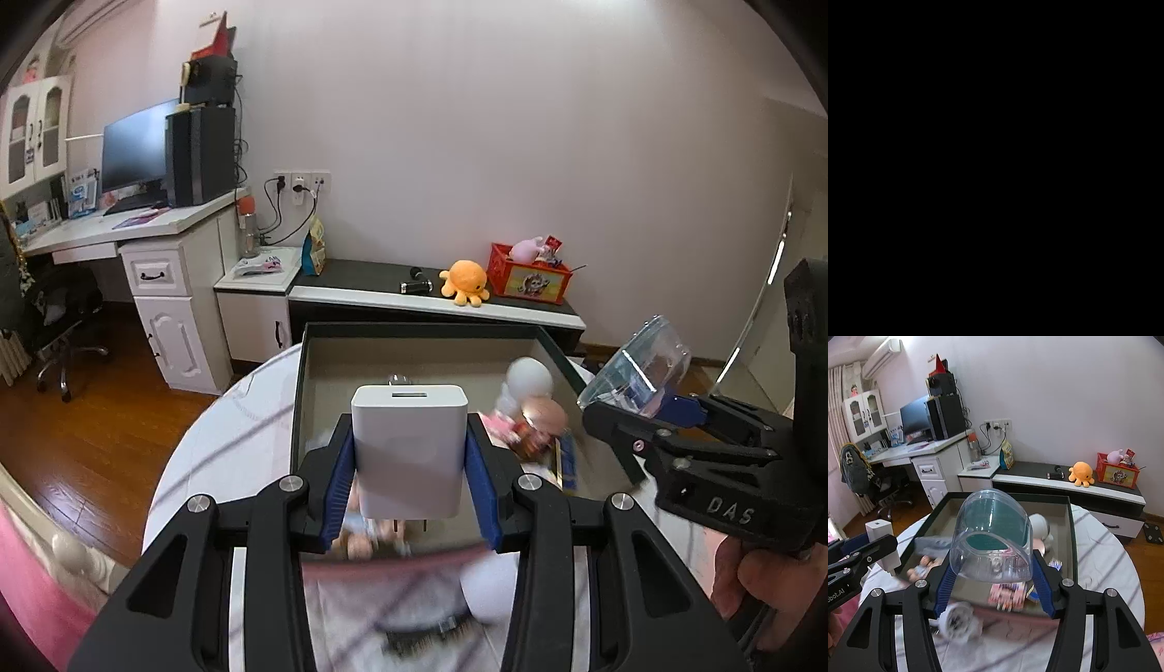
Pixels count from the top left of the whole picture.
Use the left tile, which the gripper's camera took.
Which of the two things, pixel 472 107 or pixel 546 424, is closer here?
pixel 546 424

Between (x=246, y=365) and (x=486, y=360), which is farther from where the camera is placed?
(x=246, y=365)

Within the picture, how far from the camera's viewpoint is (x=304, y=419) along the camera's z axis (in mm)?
253

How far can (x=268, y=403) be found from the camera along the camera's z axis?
0.295m

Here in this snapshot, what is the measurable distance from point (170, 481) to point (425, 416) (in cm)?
25.4

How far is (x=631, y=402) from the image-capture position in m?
0.123

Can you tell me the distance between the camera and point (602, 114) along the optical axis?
968 mm

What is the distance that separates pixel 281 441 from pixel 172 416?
1141 mm

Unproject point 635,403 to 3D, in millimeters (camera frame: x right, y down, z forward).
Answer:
(109, 30, 122)

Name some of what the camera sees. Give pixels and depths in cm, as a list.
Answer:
- white charger (409, 450): 10.3 cm

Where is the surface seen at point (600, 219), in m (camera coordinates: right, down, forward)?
(0.950, -0.595, 1.273)

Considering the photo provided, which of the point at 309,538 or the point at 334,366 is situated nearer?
the point at 309,538

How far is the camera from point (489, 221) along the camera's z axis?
1.299m

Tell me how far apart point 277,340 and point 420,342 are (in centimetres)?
96.9

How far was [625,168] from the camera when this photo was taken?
1.107 meters

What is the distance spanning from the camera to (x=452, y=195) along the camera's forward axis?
1230mm

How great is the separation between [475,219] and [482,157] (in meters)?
0.279

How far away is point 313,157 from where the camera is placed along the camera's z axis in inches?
43.66
